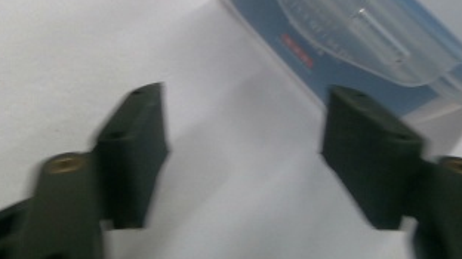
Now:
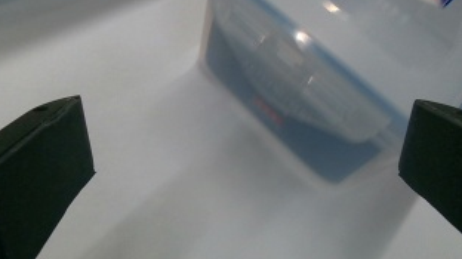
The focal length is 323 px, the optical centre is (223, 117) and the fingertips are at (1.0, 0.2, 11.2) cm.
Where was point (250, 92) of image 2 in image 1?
[279, 28]
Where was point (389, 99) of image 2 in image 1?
[458, 39]
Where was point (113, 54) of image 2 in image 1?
out of view
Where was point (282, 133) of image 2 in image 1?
[309, 77]
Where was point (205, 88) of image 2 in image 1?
[224, 22]
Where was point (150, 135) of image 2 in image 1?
[164, 72]
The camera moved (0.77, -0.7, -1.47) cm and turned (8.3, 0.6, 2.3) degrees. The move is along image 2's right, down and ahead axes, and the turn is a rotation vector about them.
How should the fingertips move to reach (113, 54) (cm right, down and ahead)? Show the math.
Same point in image 1: out of view, so can't triangulate
Estimated depth ≈ 18.3 cm
Right of the camera = (x − centre x) × depth ÷ focal length = (113 − 223) × 18.3 ÷ 323 = -6.2 cm
Down from the camera = (y − centre y) × depth ÷ focal length = (54 − 117) × 18.3 ÷ 323 = -3.6 cm
Offset = (right, down, depth) − fingertips = (-6.2, -3.6, 18.3) − (1.0, 0.2, 11.2) = (-7.2, -3.8, 7.1) cm
Between the fingers? no
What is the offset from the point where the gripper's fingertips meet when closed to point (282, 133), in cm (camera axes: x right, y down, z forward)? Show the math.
Same point in image 1: (309, 77)
Lens distortion: small
Without the rotation = (309, 77) rotated by (-8.3, -0.6, -2.3) degrees = (304, 121)
Parallax in x = 304 − 282 = 22 px
Pixels from centre = 304 − 223 = 81 px
Depth = (focal length × move right − pixels from centre × move ahead) ÷ parallax = (323 × 0.77 − 81 × (-1.47)) ÷ 22 = (248.71 − (-119.07)) ÷ 22 = 367.78 ÷ 22 = 16.7 cm
Right of the camera = (x − centre x) × depth ÷ focal length = (282 − 223) × 16.7 ÷ 323 = 3.1 cm
Down from the camera = (y − centre y) × depth ÷ focal length = (133 − 117) × 16.7 ÷ 323 = 0.8 cm
Offset = (right, down, depth) − fingertips = (3.1, 0.8, 16.7) − (1.0, 0.2, 11.2) = (2.1, 0.6, 5.5) cm
Between the fingers? no
